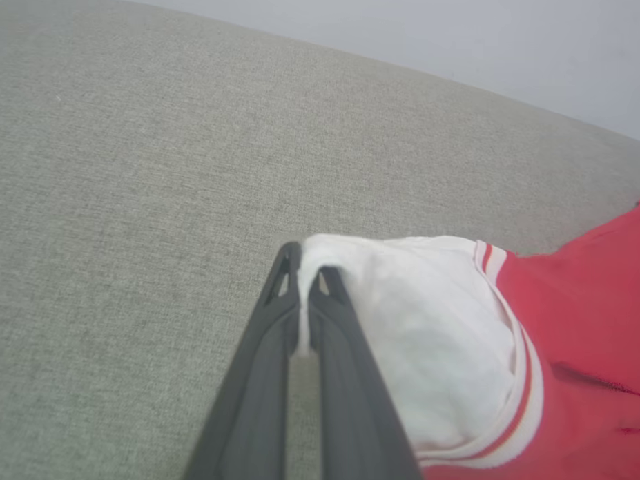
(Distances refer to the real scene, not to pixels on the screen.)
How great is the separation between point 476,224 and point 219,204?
0.177 metres

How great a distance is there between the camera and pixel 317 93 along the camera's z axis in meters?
0.310

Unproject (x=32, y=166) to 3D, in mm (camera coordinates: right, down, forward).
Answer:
(-169, -43, 191)

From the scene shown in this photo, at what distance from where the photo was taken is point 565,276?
0.695 ft

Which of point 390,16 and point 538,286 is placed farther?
point 390,16

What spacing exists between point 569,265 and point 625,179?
0.215m

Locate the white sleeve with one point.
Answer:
(428, 335)

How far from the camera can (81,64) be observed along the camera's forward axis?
0.864 feet

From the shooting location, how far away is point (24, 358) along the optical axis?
0.141 meters

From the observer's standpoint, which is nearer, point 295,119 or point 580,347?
point 580,347

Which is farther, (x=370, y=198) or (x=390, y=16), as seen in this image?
(x=390, y=16)

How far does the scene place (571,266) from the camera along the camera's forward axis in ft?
0.713

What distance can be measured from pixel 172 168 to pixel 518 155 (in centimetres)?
30.4

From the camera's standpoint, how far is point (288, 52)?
1.203ft

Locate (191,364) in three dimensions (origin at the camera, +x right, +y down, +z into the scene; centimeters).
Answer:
(-5.8, 5.6, 15.5)

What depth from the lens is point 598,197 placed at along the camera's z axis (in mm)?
303

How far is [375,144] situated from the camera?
274 mm

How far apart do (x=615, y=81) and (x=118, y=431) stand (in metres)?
0.895
